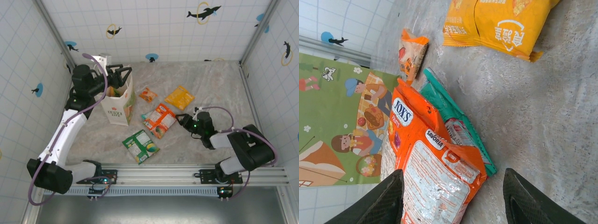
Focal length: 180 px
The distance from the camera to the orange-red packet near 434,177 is 12.9 centimetres.
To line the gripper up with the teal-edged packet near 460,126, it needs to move 0.6 centimetres to the right.
